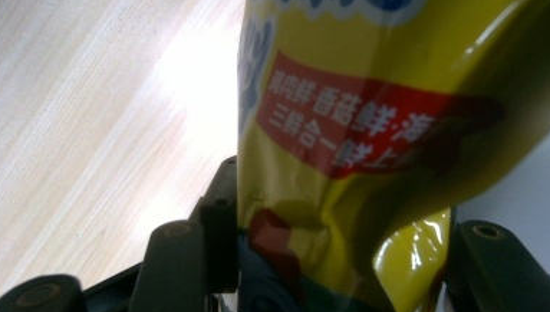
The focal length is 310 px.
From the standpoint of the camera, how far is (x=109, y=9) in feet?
0.583

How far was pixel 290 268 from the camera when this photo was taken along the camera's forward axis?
0.065m

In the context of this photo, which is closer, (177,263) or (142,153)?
(177,263)

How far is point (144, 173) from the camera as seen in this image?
0.297 metres

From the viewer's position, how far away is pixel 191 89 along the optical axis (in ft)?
0.929

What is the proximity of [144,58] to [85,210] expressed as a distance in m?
0.135

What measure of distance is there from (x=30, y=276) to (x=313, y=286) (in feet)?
0.923

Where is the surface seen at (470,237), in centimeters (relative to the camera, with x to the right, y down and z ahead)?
(4.4, 1.8, 6.8)

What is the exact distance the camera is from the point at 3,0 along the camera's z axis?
0.452 feet

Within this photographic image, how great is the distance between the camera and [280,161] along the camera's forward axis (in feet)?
0.207

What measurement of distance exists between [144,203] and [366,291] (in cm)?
30.7

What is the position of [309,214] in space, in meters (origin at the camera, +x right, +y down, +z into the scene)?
(0.007, 0.011, 0.061)

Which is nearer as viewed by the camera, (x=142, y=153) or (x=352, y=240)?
(x=352, y=240)

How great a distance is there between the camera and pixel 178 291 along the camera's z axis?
0.179 ft

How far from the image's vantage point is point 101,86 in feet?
0.666

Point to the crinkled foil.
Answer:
(382, 128)

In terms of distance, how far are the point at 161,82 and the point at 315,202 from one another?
0.722 feet

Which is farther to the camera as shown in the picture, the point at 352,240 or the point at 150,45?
the point at 150,45
